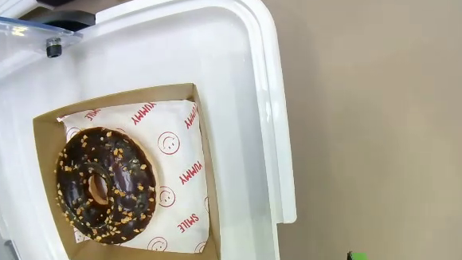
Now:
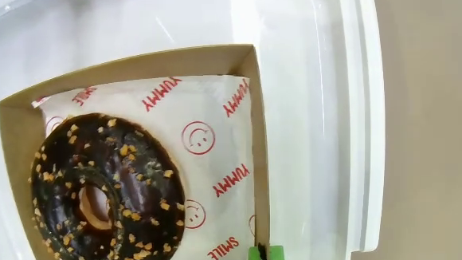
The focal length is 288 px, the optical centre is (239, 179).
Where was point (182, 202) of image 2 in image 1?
[152, 186]
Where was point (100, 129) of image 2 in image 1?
[102, 138]
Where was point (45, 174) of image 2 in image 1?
[66, 167]
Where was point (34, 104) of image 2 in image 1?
[58, 119]
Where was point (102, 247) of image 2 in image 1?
[101, 215]
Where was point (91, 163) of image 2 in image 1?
[95, 159]
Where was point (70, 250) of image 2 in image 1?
[81, 218]
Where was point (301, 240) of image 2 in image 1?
[243, 217]
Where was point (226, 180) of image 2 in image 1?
[188, 172]
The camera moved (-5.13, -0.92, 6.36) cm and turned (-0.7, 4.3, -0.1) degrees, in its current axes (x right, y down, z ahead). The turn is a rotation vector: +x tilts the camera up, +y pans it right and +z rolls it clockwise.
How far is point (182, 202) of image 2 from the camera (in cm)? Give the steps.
Same point in image 1: (152, 186)
Lens distortion: small
Corrected for the turn = (152, 186) rotated by (0.7, -4.3, 0.1) degrees = (128, 182)
Parallax in x = 128 − 182 = -54 px
Pixels from centre = 128 − 239 = -111 px
Depth = (focal length × move right − pixels from centre × move ahead) ÷ parallax = (288 × (-5.13) − (-111) × 6.36) ÷ (-54) = (-1477.44 − (-705.96)) ÷ (-54) = -771.48 ÷ (-54) = 14.3 cm
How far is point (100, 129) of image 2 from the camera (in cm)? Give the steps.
Same point in image 1: (102, 138)
Lens distortion: too large to triangulate
Depth by eye ≈ 12.5 cm
